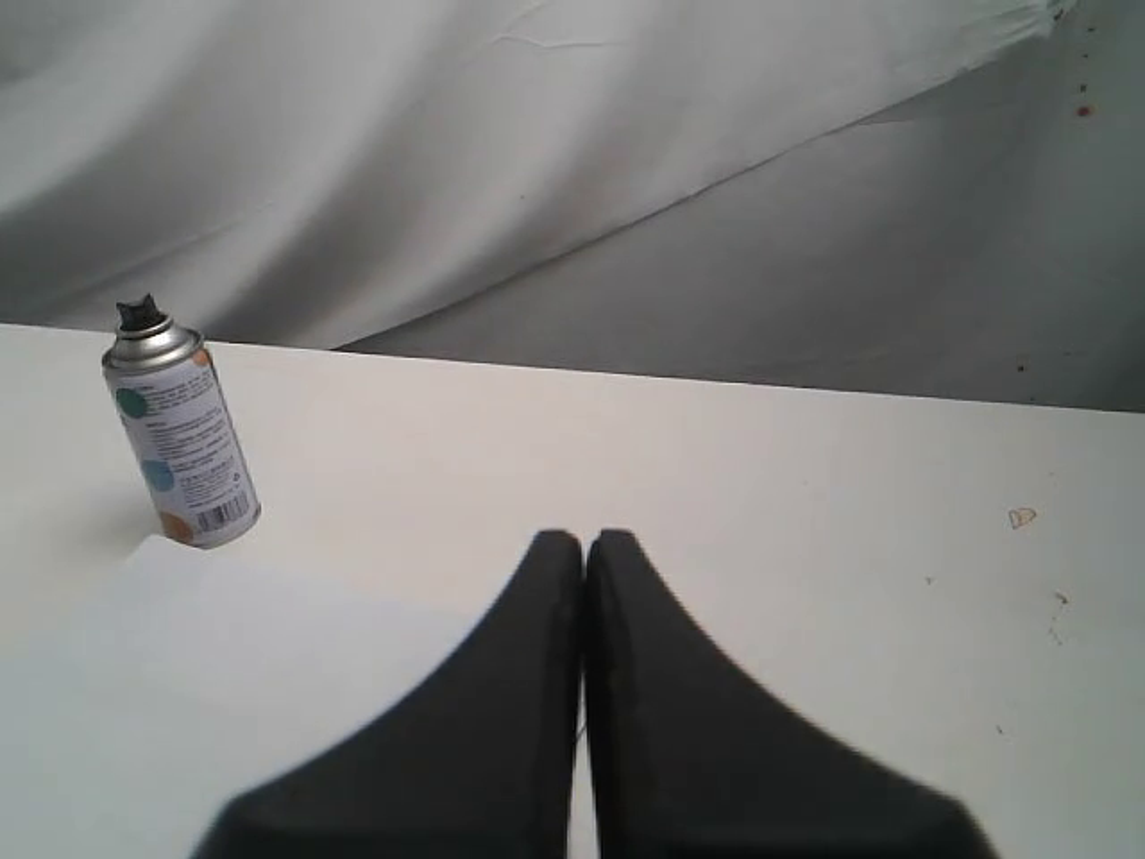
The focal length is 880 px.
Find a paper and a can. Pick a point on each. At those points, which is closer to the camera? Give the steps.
Paper: pixel (208, 671), depth ≈ 47.3 cm
Can: pixel (161, 374), depth ≈ 52.9 cm
Comparison: 47.3 < 52.9
Closer: paper
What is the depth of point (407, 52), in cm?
91.9
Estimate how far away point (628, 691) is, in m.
0.08
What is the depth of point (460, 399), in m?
0.72
